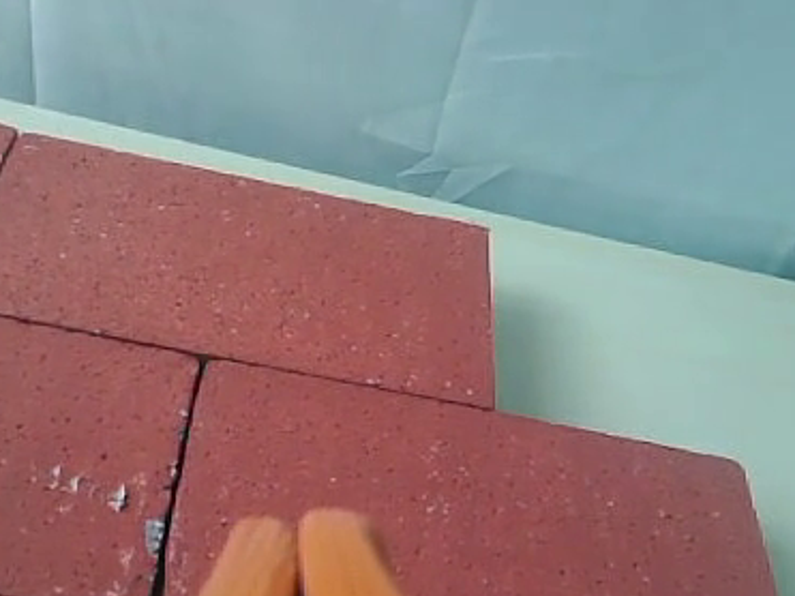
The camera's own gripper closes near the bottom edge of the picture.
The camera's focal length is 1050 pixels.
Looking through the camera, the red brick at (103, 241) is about 18.8 inches away.
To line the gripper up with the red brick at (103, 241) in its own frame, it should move 3.5 inches to the left and 2.5 inches down.
